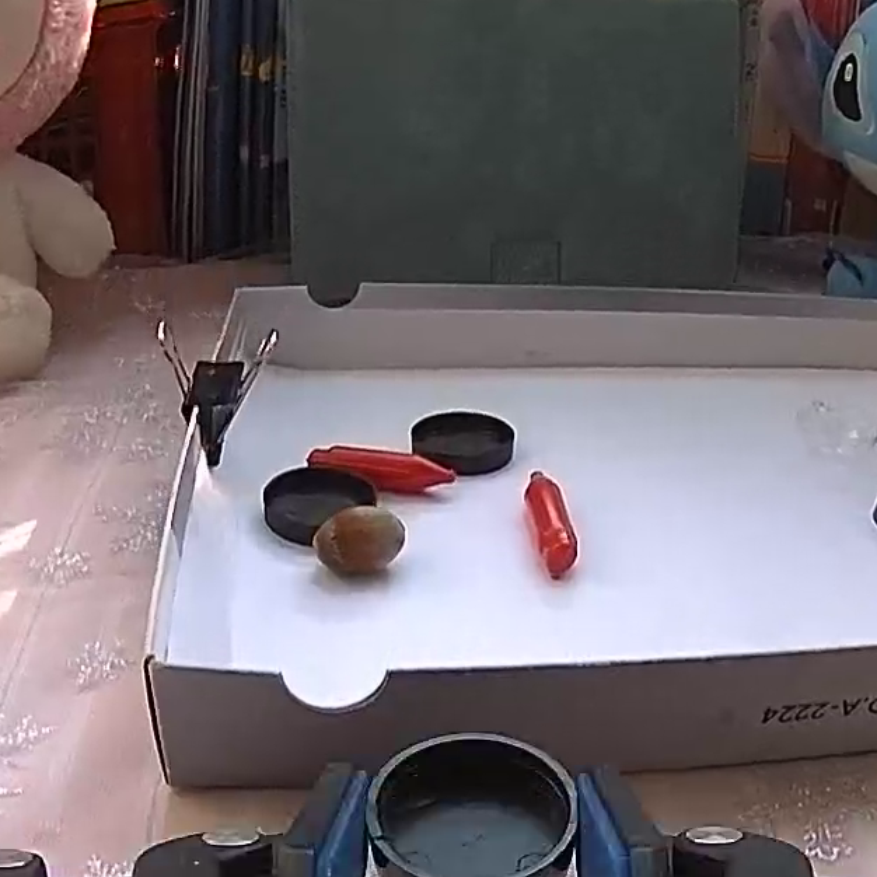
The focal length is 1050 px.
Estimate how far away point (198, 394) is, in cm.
30.0
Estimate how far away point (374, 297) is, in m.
0.39
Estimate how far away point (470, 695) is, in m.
0.21
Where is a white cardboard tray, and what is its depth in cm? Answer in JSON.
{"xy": [737, 612], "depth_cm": 27.9}
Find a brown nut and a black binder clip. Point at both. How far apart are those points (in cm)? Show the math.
Brown nut: at (356, 544), depth: about 27.6 cm
Black binder clip: at (216, 385), depth: about 30.6 cm
Difference in the image plane: about 6.7 cm
Depth difference = 30.6 - 27.6 = 3.0 cm
Straight-line distance = sqrt(difference in the image plane^2 + depth difference^2) = sqrt(6.7^2 + 3.0^2) = 7.3 cm
